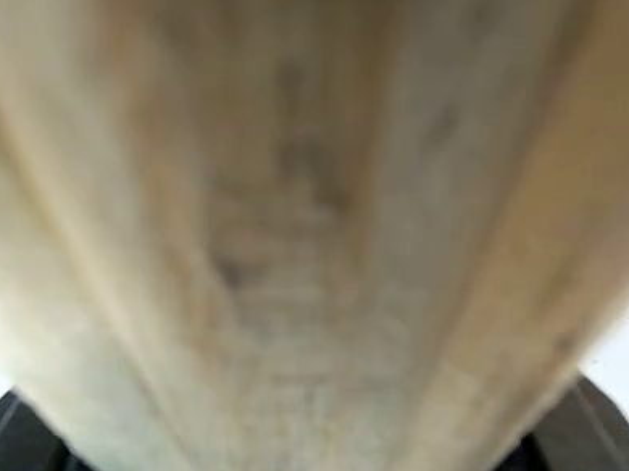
how far is it the spot at (279, 83) to the spot at (110, 341)
Use centimetres. Digits only.
=> 3.2
how far is it the spot at (126, 36) to the spot at (612, 307)
Use centimetres. Digits only.
=> 5.1
how far is it the spot at (518, 275) to the spot at (387, 378)
Use centimetres. Digits only.
=> 1.7
the depth at the spot at (279, 83)? Use centimetres. Digits only.
=> 3.7
